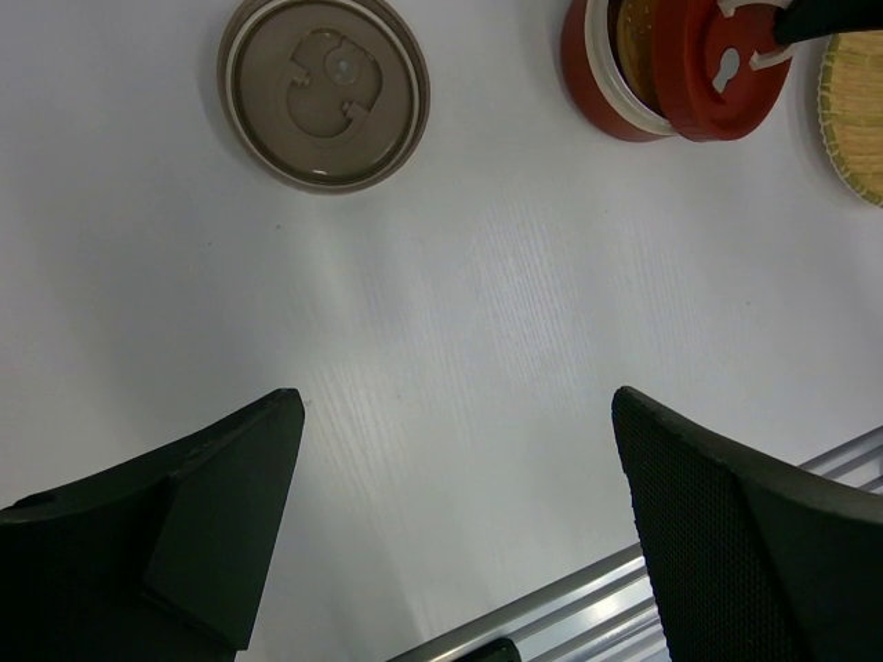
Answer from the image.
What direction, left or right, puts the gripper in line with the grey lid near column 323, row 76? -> left
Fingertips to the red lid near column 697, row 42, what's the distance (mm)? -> 261
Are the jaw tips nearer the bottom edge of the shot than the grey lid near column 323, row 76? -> yes
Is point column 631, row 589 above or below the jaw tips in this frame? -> below
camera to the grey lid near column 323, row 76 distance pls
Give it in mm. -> 308
